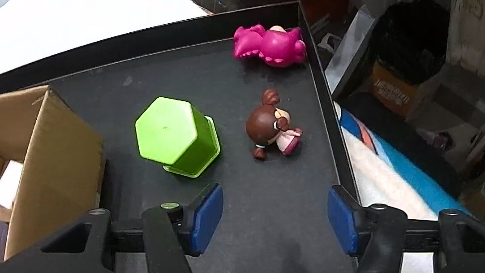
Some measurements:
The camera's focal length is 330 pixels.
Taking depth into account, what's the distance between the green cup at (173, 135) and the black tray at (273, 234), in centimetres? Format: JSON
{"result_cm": 10.1}
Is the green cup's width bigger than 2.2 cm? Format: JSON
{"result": true}
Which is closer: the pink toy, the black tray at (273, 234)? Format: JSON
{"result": "black tray"}
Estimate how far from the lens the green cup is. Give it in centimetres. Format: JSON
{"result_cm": 22.3}
